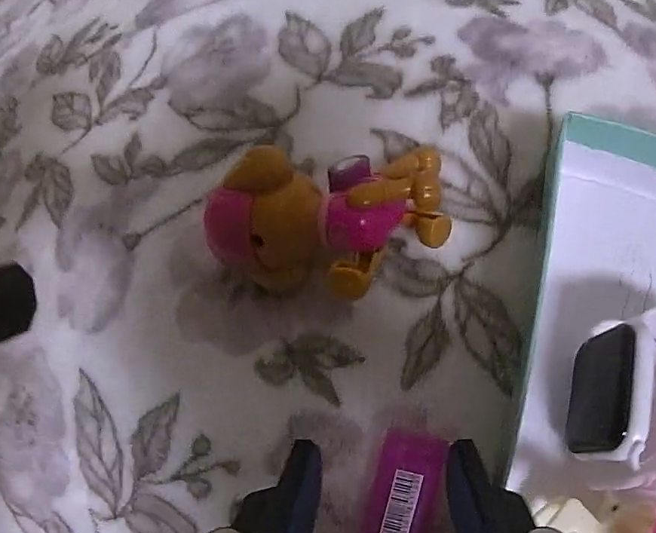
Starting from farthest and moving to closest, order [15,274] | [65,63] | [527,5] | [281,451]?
[65,63], [527,5], [281,451], [15,274]

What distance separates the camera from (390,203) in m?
0.137

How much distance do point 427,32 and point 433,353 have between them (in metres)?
0.154

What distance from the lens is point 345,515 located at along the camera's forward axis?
0.133 m

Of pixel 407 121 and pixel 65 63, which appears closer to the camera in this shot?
pixel 407 121

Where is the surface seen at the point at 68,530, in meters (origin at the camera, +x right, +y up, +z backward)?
(-0.112, -0.102, -0.147)

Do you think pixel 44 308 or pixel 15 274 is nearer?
pixel 15 274

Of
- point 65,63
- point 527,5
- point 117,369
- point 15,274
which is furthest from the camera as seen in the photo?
point 65,63

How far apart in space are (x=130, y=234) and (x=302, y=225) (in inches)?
3.63

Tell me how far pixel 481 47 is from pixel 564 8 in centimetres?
6.5

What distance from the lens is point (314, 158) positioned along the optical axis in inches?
7.26

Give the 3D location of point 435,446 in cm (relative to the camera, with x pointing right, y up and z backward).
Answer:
(3.1, -5.3, -12.7)

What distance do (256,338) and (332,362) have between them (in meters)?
0.029

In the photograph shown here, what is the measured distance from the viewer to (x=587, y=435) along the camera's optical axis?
0.110m

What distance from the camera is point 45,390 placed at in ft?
0.562

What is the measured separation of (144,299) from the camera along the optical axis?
0.176 m

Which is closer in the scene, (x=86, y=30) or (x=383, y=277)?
(x=383, y=277)

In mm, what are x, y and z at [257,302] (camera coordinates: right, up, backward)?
(-25, -13, -166)

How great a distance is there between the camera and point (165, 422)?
156mm

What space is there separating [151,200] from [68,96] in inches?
4.96

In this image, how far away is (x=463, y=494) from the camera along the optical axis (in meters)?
0.089

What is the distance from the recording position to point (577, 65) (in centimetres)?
18.2

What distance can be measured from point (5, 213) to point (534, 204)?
0.879 ft
